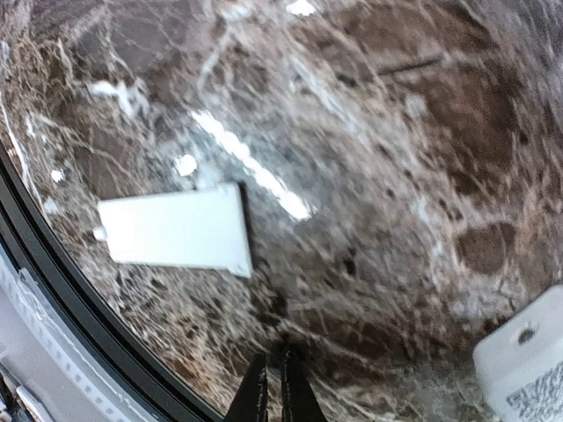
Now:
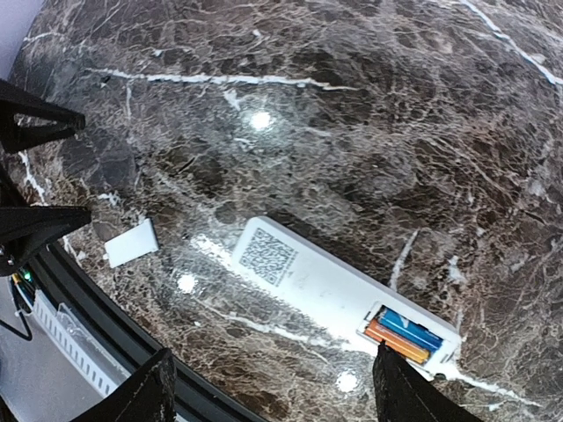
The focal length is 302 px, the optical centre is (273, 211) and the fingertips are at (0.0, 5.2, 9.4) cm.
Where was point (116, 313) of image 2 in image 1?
[116, 328]
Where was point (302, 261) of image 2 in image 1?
out of view
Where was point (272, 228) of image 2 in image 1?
out of view
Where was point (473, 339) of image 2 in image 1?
out of view
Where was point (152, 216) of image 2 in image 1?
[245, 181]
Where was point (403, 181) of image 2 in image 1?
out of view
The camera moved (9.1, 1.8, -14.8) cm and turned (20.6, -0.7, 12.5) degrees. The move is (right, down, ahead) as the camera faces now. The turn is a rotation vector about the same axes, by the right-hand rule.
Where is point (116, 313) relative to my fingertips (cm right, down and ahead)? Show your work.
Same point in image 1: (116, 328)
Lens distortion: large, but it has little effect on this depth
Corrected for the turn = (116, 328) rotated by (-20.6, 0.7, -12.5) degrees = (129, 523)
Parallax in y = 523 − 313 = 210 px
Pixels from centre = 523 − 211 = 312 px
Depth = (focal length × move down − pixels from centre × move ahead) ÷ parallax = (302 × 1.8 − 312 × (-14.8)) ÷ 210 = (543.6 − (-4617.6)) ÷ 210 = 5161.2 ÷ 210 = 24.6 cm
Right of the camera ≈ -14.7 cm
Down from the camera ≈ 9.5 cm
From the fingertips = (right, down, depth) − fingertips = (-14.7, 9.5, 24.6) − (0.0, 5.2, 9.4) = (-14.7, 4.3, 15.2) cm
Between the fingers? no
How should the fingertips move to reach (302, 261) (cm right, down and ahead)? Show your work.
Same point in image 1: out of view, so can't triangulate
Depth by eye ≈ 16.9 cm
Right of the camera = (x − centre x) × depth ÷ focal length = (302 − 273) × 16.9 ÷ 302 = 1.6 cm
Down from the camera = (y − centre y) × depth ÷ focal length = (261 − 211) × 16.9 ÷ 302 = 2.8 cm
From the fingertips = (right, down, depth) − fingertips = (1.6, 2.8, 16.9) − (0.0, 5.2, 9.4) = (1.6, -2.4, 7.5) cm
Between the fingers? no
